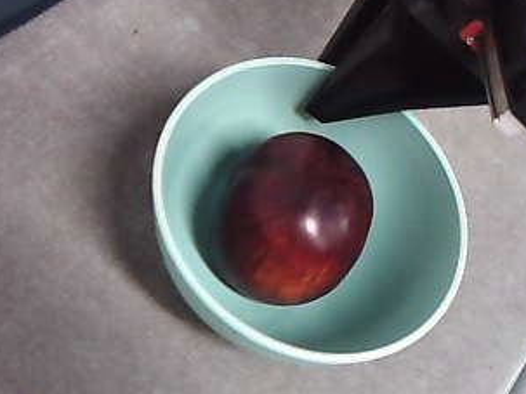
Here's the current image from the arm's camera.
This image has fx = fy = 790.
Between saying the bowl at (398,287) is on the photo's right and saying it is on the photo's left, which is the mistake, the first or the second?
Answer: The second
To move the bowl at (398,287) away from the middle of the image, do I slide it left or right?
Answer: Right
